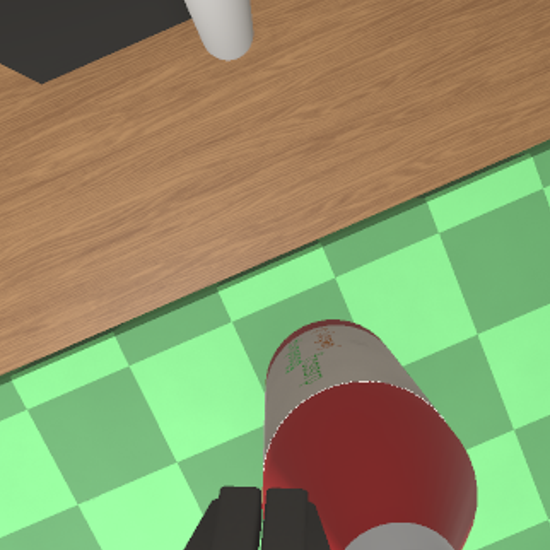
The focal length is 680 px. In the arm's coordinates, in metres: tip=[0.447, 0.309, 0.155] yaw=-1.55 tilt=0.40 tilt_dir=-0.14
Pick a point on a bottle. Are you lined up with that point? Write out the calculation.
Bottle: pixel (376, 484)
Where the gripper would land: (268, 303)
Error right in the picture ≈ 0.028 m
Error up in the picture ≈ -0.021 m
Picture right, in the arm's axes = (cos(yaw), sin(yaw)) = (cos(-1.55), sin(-1.55)) = (0.021, -1.000)
Picture up, in the arm's axes = (-sin(yaw), cos(yaw)) = (1.000, 0.021)
Move = error right * picture right + error up * picture up = 0.028 * (0.021, -1.000) + (-0.021) * (1.000, 0.021) = (-0.020, -0.028) m
Goal = tip + move = (0.447, 0.309) + (-0.020, -0.028) = (0.427, 0.281) m
Length of the move = sqrt((-0.020)^2 + (-0.028)^2) = 0.034 m
Lined up (within 0.02 m)? 0.034 >= 0.02, so no
